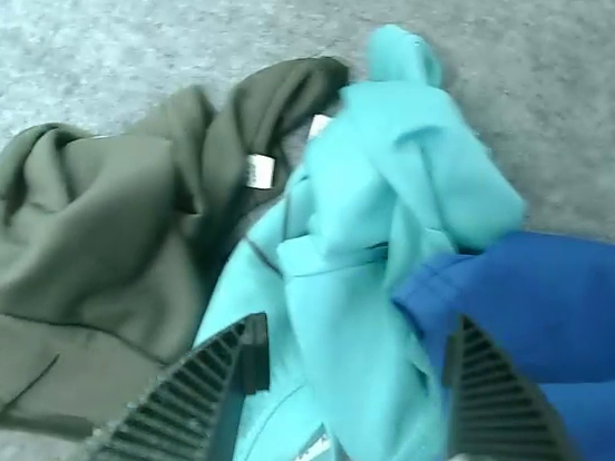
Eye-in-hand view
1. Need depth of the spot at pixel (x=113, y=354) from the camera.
It's 20.2 cm away.
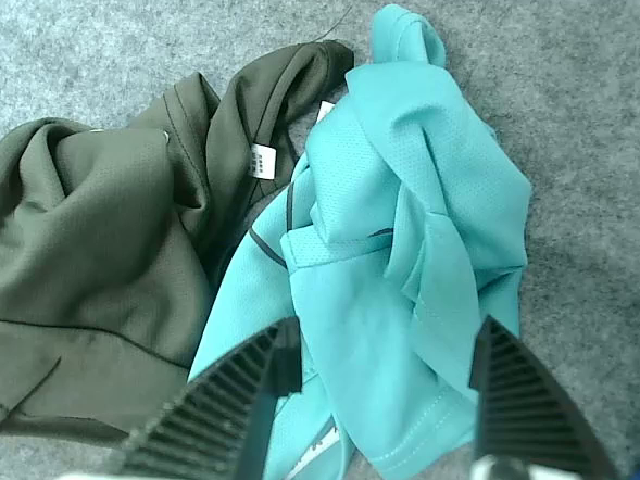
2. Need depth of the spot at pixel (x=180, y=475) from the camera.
It's 7.9 cm away.
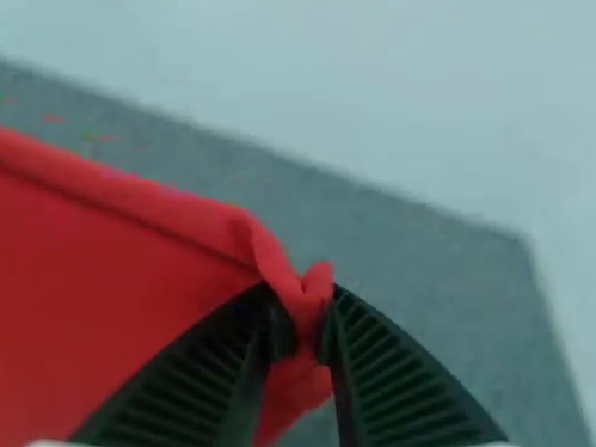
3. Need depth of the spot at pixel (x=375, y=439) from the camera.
It's 8.5 cm away.
